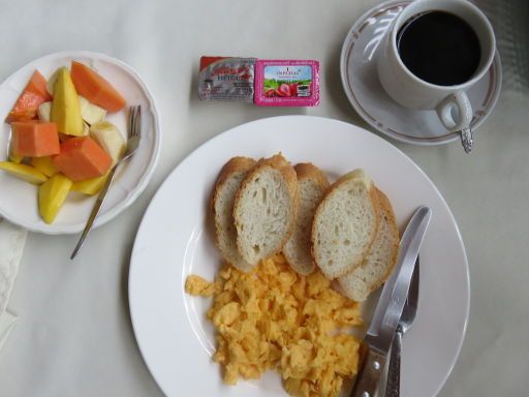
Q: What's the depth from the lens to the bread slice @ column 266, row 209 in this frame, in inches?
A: I'd estimate 21.2 inches.
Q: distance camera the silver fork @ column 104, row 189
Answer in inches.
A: Roughly 21.5 inches.
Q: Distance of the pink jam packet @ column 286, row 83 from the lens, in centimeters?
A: Around 56.5 centimeters.
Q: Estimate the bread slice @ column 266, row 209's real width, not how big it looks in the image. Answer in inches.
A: About 1.8 inches.
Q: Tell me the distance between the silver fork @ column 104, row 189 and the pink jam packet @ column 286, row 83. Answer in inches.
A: approx 6.4 inches
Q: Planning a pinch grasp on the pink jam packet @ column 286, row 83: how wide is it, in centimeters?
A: Roughly 4.9 centimeters.
